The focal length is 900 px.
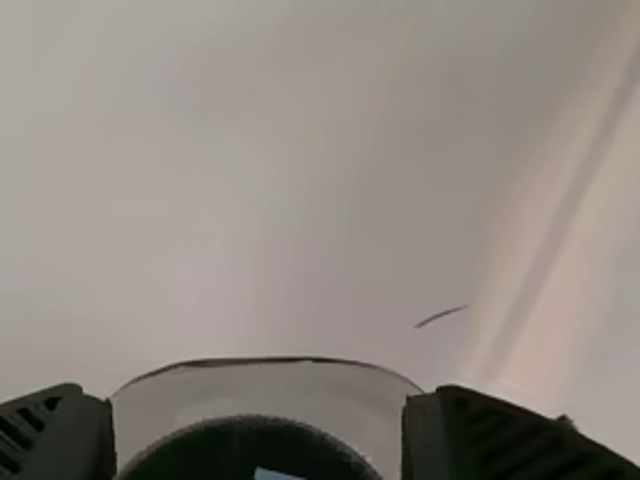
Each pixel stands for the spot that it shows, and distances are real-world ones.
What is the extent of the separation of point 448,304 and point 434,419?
0.798ft

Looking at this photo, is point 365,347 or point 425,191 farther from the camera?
point 425,191

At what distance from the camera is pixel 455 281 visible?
14.03 inches

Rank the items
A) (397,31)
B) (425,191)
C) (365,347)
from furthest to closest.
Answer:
(397,31), (425,191), (365,347)

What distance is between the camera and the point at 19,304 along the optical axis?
353 millimetres

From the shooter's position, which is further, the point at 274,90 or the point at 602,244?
the point at 274,90

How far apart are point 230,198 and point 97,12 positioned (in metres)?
0.107

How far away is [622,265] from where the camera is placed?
359 millimetres

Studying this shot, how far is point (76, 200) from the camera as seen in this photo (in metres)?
0.369

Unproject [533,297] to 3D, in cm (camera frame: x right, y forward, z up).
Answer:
(8.4, 35.4, -2.3)

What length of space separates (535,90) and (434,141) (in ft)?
0.163

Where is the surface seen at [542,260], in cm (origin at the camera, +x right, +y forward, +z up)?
(8.9, 36.0, -0.9)

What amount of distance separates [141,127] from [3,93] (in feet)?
0.203

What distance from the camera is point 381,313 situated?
0.352m

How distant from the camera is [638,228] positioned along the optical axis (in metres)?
0.365

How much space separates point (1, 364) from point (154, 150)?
0.349ft

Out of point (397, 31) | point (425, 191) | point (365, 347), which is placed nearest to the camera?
point (365, 347)

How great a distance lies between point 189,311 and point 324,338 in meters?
0.054

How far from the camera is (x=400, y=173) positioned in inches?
14.70

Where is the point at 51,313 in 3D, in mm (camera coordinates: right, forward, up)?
(-106, 352, -29)

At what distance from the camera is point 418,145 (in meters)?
0.378

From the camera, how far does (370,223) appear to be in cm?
36.5

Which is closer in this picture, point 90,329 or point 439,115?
point 90,329
